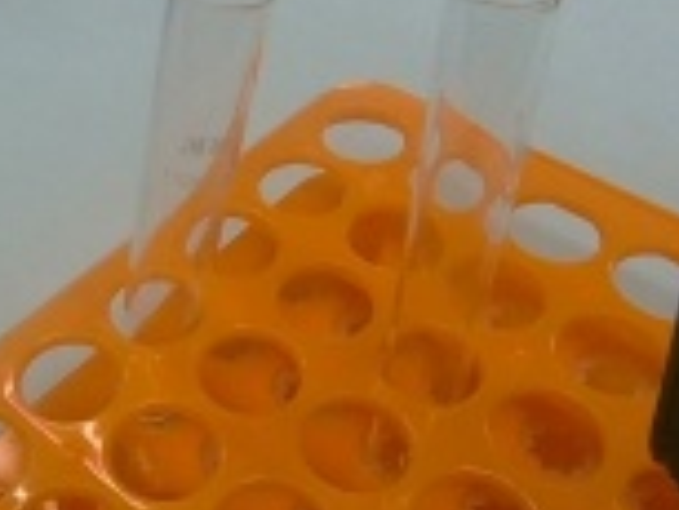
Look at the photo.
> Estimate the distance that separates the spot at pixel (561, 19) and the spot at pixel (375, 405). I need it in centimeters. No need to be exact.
22 cm.
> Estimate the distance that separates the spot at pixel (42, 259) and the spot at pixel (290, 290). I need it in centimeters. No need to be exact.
9 cm.
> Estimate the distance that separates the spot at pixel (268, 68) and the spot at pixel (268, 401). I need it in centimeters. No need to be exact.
17 cm.
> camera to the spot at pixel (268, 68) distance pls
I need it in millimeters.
316 mm.
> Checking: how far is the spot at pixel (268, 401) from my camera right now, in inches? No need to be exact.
7 in.
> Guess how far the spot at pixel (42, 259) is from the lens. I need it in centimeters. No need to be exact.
25 cm.
